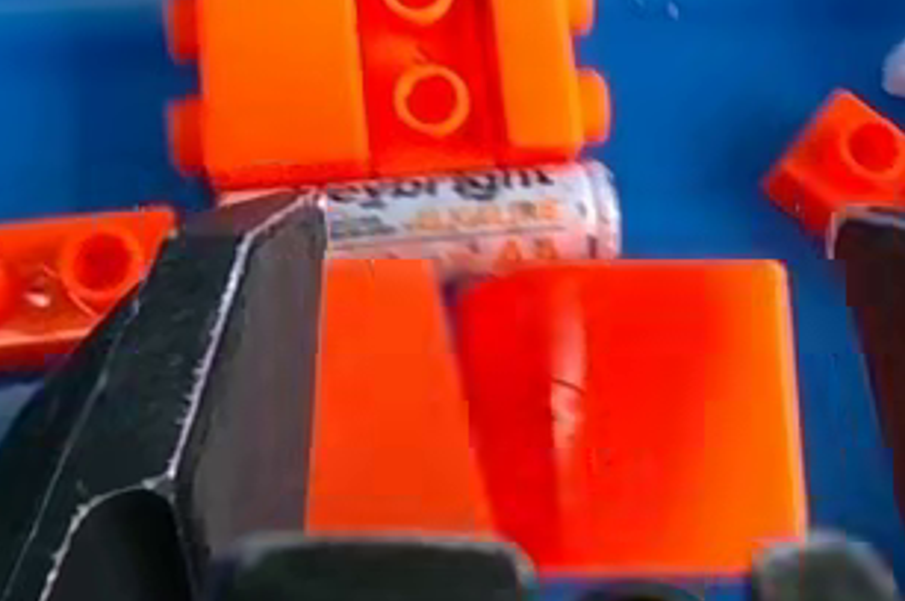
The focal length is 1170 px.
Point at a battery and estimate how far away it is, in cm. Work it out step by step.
Pixel: (479, 225)
Edge pixels: (467, 175), (475, 275)
Size in pixels = √((475 − 467)² + (275 − 175)²) = 100 px
Real size ≈ 1.2 cm
Distance = focal length × real size ÷ size in pixels = 1170 × 1.2 ÷ 100 = 14.0 cm
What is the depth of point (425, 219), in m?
0.134
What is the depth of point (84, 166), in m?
0.148
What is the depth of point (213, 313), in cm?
7.7
